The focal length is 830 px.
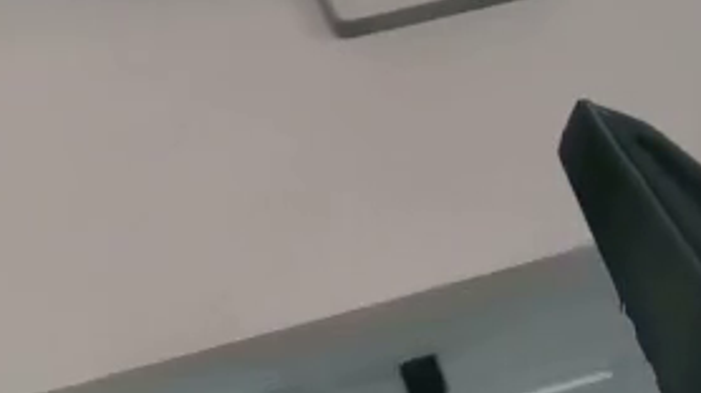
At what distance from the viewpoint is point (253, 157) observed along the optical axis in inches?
14.18

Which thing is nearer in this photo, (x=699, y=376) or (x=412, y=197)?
(x=699, y=376)

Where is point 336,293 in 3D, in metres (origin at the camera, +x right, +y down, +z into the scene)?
(-0.007, 0.038, 0.325)

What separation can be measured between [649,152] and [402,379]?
341 mm

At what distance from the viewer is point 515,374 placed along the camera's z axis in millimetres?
529

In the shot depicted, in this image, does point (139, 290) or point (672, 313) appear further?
point (139, 290)

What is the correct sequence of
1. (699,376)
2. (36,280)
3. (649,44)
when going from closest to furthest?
1. (699,376)
2. (36,280)
3. (649,44)

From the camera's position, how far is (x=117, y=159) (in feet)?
1.163

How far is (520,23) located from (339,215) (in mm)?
145

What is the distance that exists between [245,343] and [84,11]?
8.06 inches

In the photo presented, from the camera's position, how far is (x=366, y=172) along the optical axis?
0.359 meters

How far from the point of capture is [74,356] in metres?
0.302

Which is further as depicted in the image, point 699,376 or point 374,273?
point 374,273

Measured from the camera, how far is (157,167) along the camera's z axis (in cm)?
35.3

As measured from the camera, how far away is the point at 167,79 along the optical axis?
38.3 centimetres

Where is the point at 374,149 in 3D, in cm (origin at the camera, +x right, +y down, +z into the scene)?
(0.9, -2.1, 36.6)

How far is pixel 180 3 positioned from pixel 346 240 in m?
0.163

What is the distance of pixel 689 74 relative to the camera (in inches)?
15.89

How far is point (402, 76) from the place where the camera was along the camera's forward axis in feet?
1.287

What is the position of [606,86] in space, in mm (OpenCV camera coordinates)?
(113, -50, 395)

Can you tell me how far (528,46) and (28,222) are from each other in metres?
0.246

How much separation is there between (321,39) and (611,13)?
0.466ft

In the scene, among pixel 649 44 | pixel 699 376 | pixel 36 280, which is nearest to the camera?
pixel 699 376
